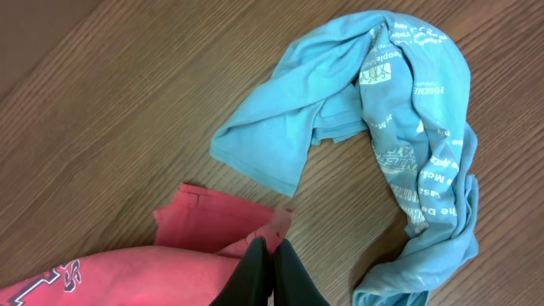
camera depth of the spot at (89, 95): 0.40 m.
camera-to-spot at (35, 103) distance: 0.41 m.
the spot at (105, 272) camera distance: 0.36 m.
the spot at (529, 191) depth value: 0.33 m.
depth reading for the spot at (428, 237): 0.30 m.
spatial distance the spot at (105, 272) to the spot at (35, 103): 0.28 m.
